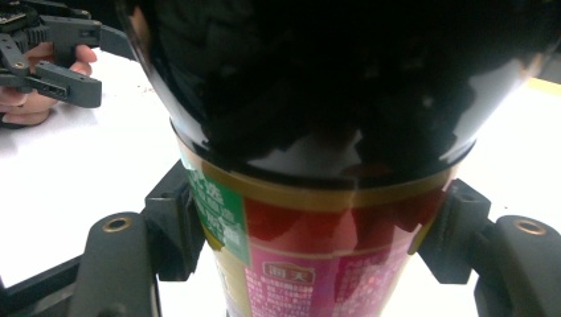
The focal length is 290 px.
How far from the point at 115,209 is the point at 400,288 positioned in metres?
0.190

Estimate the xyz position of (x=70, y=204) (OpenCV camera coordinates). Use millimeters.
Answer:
(-149, 33, 203)

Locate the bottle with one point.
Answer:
(318, 147)

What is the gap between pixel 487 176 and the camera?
23.0cm

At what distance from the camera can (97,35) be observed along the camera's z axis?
251 millimetres

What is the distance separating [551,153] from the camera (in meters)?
0.253

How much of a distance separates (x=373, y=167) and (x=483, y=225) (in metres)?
0.047

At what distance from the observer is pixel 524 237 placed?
0.061 metres

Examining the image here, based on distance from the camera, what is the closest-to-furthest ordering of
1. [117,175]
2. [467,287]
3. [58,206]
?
[467,287] → [58,206] → [117,175]

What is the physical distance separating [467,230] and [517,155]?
9.57 inches

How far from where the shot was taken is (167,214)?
73 millimetres

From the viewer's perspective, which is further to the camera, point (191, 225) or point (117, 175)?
point (117, 175)

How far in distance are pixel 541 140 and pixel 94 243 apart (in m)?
0.353

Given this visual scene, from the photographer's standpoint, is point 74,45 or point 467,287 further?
point 74,45

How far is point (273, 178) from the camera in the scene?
0.048 m

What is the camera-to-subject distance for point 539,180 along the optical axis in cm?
22.7

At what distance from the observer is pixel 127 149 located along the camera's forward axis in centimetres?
25.2

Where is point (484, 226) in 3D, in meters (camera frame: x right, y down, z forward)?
(0.051, 0.017, 0.072)
